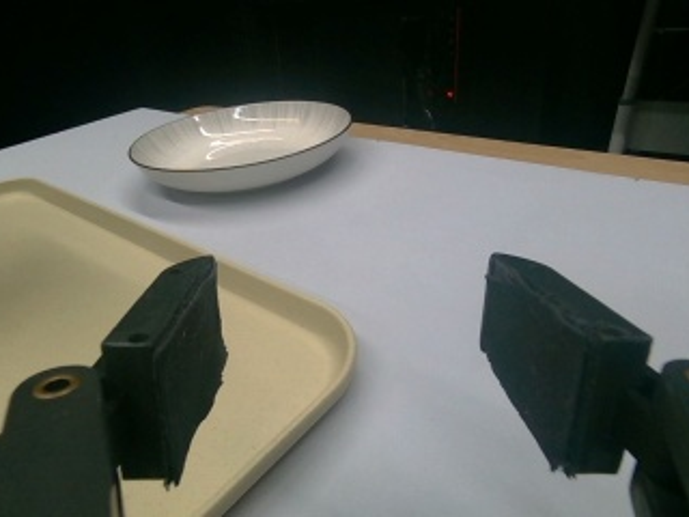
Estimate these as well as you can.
Operator: Which one is deeper in the image, the surface at (225,261) or the surface at (642,117)? Use a full sentence.
Robot: Of the surface at (642,117) and the surface at (225,261), the one farther from the camera is the surface at (642,117).
Operator: Which one is deeper in the image, the surface at (466,429) or the surface at (679,119)? Use a full sentence.
Robot: Of the surface at (679,119) and the surface at (466,429), the one farther from the camera is the surface at (679,119).
Operator: Which one is deeper in the image, the surface at (647,203) or the surface at (560,82)? Use a full sentence.
Robot: Of the surface at (560,82) and the surface at (647,203), the one farther from the camera is the surface at (560,82).
Operator: The surface at (569,220) — depth in inches? Use a full sentence.
Robot: Relative to the camera, the surface at (569,220) sits at a depth of 10.8in.
Operator: Estimate the real-world distance between the surface at (647,203) and the surface at (225,261). In inches, please. Use a full sentence.
Robot: The surface at (647,203) and the surface at (225,261) sit about 9.7in from each other.
